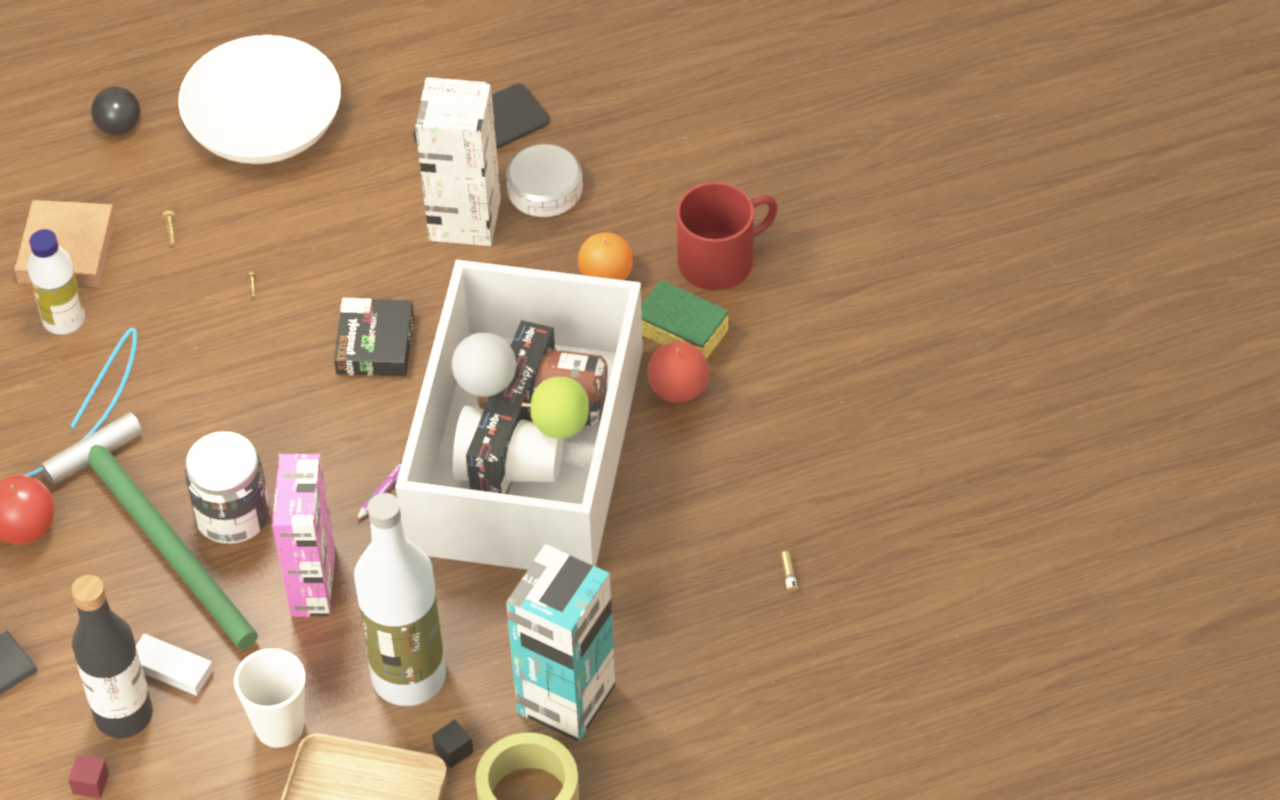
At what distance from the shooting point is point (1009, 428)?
349.1 centimetres

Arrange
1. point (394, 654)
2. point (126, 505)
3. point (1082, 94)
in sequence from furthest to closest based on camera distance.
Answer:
1. point (1082, 94)
2. point (126, 505)
3. point (394, 654)

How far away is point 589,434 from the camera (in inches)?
137.58

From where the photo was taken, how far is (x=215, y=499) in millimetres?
3356

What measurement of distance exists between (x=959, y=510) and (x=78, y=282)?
1011mm

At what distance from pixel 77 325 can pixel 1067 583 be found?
1.12 metres

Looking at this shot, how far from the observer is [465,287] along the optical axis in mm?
3512

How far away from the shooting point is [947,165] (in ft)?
12.18

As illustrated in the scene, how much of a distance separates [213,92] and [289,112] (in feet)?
0.30

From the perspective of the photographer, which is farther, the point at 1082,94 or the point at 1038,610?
the point at 1082,94

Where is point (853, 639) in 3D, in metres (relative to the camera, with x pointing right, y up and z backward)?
(0.219, -0.245, -3.338)

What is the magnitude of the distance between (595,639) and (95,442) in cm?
63.7

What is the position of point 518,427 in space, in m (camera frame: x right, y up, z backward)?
(-0.127, -0.029, -3.414)

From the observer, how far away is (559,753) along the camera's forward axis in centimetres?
321.0

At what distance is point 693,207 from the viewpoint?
361.0 cm

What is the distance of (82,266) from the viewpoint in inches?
142.47

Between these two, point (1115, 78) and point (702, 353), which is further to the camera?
point (1115, 78)
